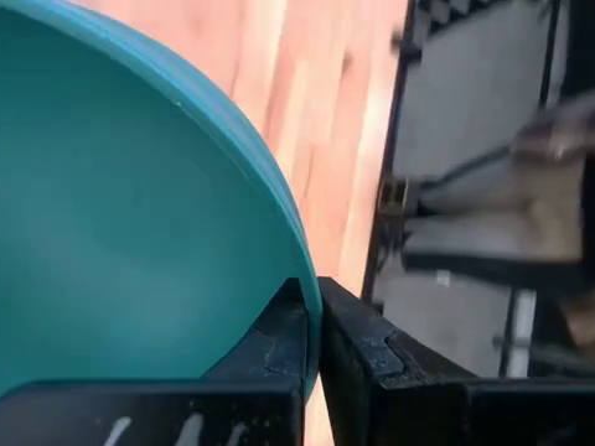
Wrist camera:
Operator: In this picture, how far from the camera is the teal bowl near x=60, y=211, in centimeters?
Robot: I'd say 13.4 cm.
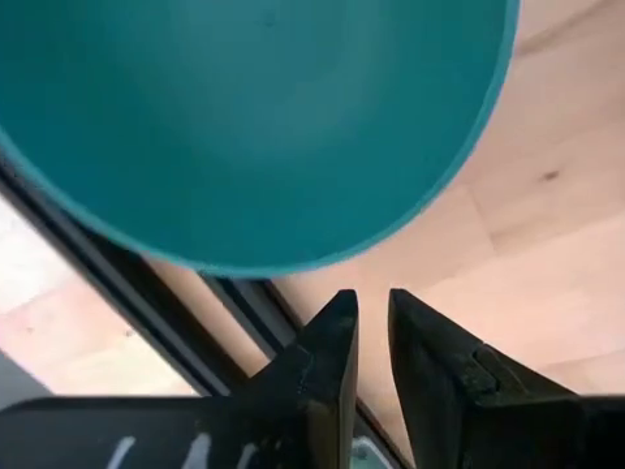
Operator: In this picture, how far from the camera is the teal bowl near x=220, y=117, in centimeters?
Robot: I'd say 17.7 cm.
